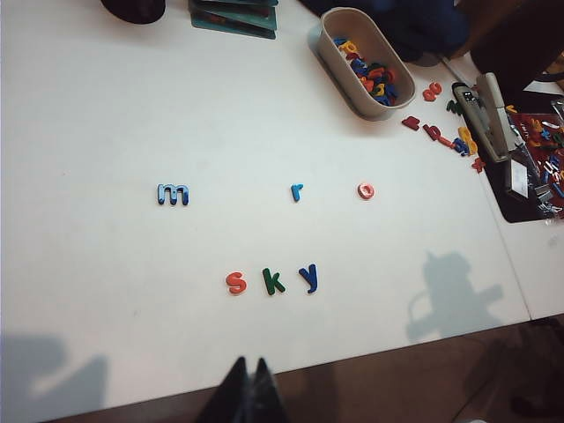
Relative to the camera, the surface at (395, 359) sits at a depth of 1.35 meters.
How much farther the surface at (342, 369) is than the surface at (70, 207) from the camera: 0.84 meters.
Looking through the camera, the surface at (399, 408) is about 1.28 meters away.
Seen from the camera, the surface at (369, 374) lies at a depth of 1.29 meters.
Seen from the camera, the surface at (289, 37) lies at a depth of 0.65 meters.
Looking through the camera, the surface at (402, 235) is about 0.59 meters away.
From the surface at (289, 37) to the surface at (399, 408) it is 1.16 meters.
